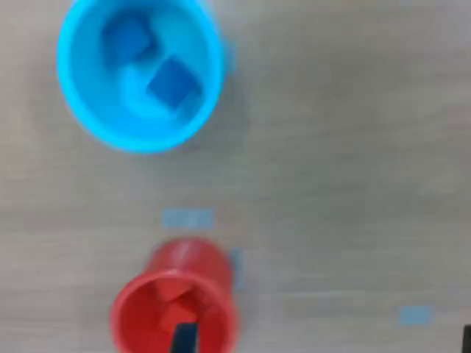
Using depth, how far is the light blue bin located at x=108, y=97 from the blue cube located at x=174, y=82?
4.9 centimetres
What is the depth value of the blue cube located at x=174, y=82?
31.7 centimetres
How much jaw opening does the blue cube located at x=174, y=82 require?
2.7 centimetres
